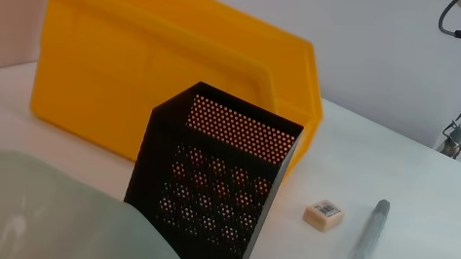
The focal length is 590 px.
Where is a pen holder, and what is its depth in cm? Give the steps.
Position in the image: (215, 154)
Edge pixels: (133, 175), (259, 229)
Span in the image = √((259 − 133)² + (229 − 175)²) = 137 px
Physical span ≈ 7.2 cm
Distance from the camera = focal length × physical span ÷ span in the image = 590 × 7.2 ÷ 137 = 31.0 cm
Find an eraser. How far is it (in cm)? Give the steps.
Position in the image: (324, 214)
Edge pixels: (308, 205), (337, 224)
Span in the image = √((337 − 308)² + (224 − 205)²) = 35 px
Physical span ≈ 2.9 cm
Distance from the camera = focal length × physical span ÷ span in the image = 590 × 2.9 ÷ 35 = 48.9 cm
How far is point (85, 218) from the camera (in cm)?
31.6
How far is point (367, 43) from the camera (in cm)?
82.8
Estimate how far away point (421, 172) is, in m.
0.70
